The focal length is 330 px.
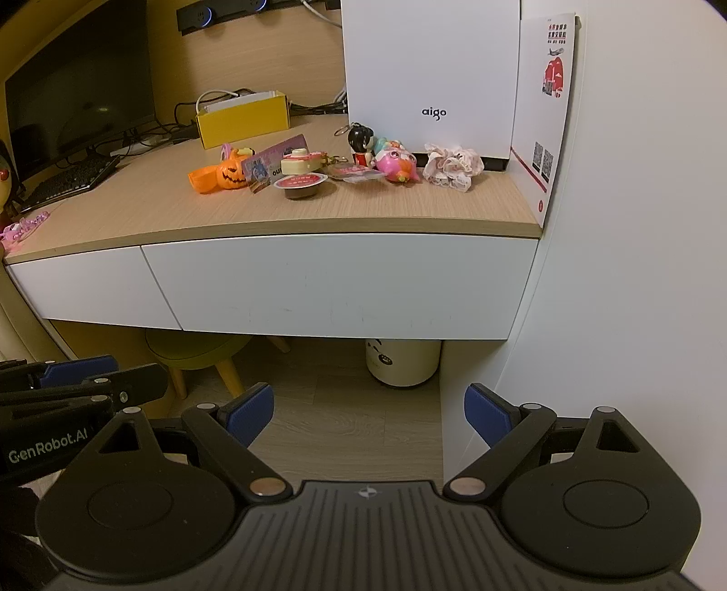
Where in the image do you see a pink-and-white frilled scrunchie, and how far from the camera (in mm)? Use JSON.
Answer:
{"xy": [451, 166], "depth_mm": 347}

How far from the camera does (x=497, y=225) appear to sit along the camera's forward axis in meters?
0.309

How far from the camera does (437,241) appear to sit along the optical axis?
0.323 meters

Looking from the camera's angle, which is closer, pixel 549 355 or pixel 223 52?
pixel 549 355

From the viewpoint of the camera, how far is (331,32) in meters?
0.591

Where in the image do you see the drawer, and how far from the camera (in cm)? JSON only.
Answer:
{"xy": [345, 285], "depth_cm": 36.7}

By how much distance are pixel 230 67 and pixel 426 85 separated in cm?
61.5

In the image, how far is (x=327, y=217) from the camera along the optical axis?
12.70 inches

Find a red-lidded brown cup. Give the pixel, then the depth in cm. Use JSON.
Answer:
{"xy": [300, 186], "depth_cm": 34.1}

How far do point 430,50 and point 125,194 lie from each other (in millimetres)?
514

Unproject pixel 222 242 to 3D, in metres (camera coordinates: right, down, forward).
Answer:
(-0.152, -0.064, 0.339)

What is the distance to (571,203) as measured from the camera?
23.8 centimetres

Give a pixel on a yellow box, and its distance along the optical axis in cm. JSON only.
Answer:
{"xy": [244, 121], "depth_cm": 57.8}

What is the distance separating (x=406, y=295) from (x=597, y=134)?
0.252m

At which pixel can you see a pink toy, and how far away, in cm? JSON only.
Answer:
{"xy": [399, 166], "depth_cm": 35.5}

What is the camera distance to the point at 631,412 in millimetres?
150

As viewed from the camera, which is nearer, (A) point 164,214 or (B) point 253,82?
(A) point 164,214

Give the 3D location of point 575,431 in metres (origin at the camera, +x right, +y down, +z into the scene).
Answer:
(0.058, 0.036, 0.077)

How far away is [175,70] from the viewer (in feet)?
2.085

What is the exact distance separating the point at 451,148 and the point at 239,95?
61.6cm

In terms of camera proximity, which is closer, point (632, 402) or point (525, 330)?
point (632, 402)

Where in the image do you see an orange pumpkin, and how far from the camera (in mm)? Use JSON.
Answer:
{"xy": [232, 175], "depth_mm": 379}

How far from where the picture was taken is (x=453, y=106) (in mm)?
341
